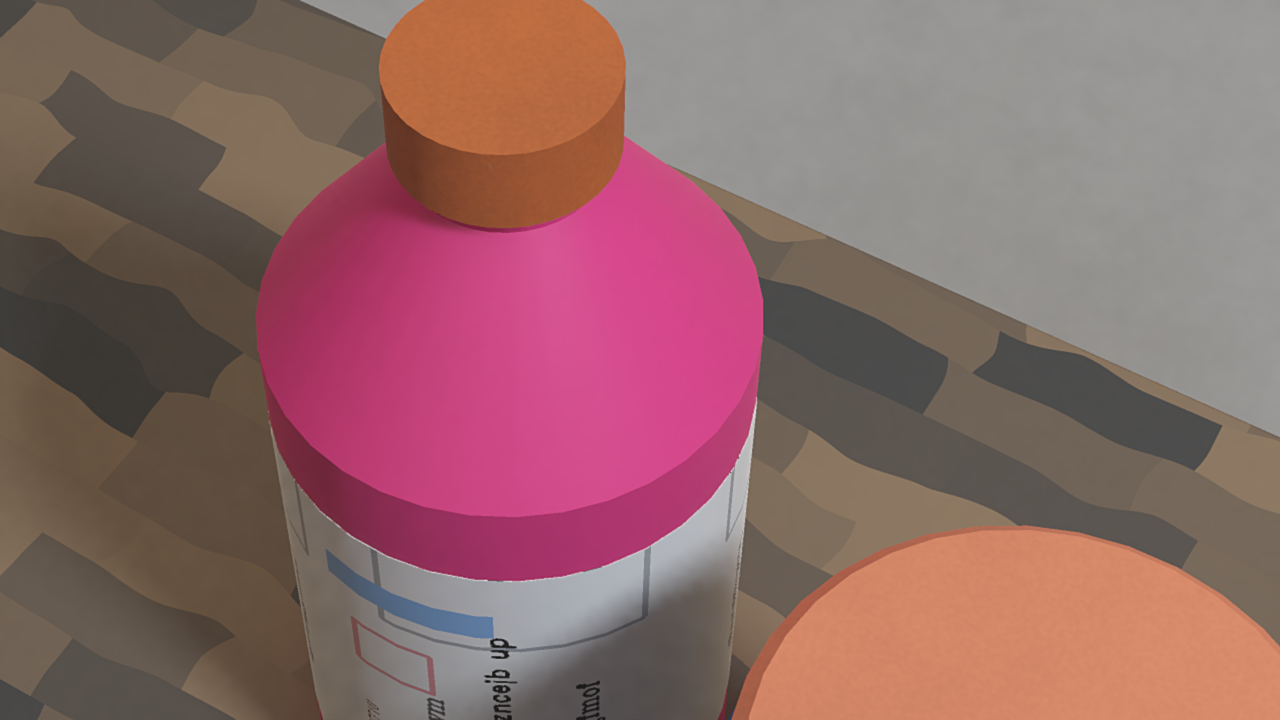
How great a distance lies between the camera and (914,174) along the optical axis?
1707 mm

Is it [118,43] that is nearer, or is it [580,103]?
[580,103]

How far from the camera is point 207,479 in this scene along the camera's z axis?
43.3cm

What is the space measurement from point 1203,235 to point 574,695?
4.613 ft

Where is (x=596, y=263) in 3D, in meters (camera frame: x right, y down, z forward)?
(-0.005, -0.012, 0.296)

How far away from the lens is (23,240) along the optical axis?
46.8cm

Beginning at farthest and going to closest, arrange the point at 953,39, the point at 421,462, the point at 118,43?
1. the point at 953,39
2. the point at 118,43
3. the point at 421,462

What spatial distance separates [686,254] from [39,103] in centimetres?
22.8

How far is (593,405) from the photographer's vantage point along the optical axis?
0.982 ft

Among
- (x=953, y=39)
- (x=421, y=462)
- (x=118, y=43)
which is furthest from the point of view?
(x=953, y=39)

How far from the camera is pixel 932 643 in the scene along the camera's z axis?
0.274 meters

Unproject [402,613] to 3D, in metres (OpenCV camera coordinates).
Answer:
(-0.033, 0.035, 0.325)

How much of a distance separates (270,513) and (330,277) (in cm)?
13.2

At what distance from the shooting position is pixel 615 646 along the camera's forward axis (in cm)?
33.3

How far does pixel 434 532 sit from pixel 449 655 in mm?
30

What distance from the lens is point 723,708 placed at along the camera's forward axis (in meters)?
0.395

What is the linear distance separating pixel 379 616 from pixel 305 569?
19mm

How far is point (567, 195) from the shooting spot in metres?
0.286

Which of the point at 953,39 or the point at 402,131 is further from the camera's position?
the point at 953,39

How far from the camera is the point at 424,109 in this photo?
0.281 meters

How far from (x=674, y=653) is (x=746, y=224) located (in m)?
0.148

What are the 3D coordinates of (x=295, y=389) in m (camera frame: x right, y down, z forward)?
(-0.045, 0.004, 0.309)
